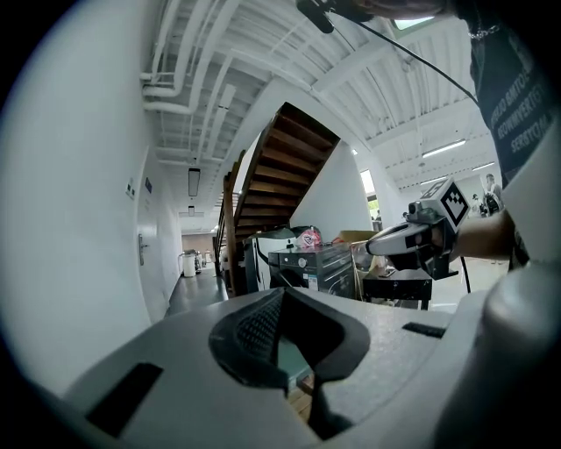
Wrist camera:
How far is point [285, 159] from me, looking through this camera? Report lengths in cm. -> 190 cm.
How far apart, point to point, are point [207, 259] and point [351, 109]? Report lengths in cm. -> 685 cm.
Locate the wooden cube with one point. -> Not in this picture.
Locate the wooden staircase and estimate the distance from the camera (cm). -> [285, 167], 207 cm
